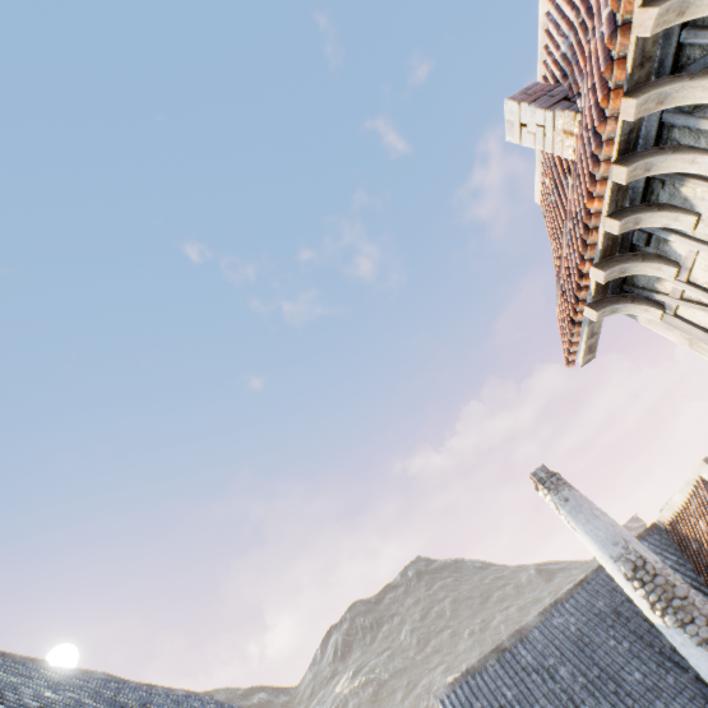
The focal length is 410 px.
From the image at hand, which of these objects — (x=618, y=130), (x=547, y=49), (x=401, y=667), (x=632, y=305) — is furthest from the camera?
(x=401, y=667)

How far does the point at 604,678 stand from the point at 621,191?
10497 mm

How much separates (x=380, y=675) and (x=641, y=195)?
3576 inches

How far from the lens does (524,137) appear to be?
5.22 metres

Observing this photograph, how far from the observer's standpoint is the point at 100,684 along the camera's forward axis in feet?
20.3

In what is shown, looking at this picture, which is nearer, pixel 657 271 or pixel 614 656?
pixel 657 271

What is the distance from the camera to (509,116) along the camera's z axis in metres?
5.24

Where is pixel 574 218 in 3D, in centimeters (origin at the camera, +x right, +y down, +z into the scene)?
(229, -142, 425)

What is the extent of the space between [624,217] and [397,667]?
295 feet

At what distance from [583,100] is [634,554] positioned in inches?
352

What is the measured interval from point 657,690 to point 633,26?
37.3ft

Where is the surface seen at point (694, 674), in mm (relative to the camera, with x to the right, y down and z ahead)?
(6719, 6302, 8346)

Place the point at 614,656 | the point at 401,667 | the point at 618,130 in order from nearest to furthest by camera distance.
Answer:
the point at 618,130 < the point at 614,656 < the point at 401,667

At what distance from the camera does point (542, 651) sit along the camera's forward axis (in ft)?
33.6

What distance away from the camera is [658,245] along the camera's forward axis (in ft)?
12.5

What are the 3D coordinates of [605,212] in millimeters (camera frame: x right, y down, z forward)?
(2226, -1268, 3628)

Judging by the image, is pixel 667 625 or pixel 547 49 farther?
pixel 667 625

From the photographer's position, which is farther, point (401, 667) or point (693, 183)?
point (401, 667)

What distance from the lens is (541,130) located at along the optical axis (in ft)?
16.2

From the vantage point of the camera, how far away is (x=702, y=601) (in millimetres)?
8073

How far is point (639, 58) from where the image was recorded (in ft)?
9.05

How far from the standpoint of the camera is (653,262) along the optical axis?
382 cm

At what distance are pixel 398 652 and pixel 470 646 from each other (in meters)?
17.8
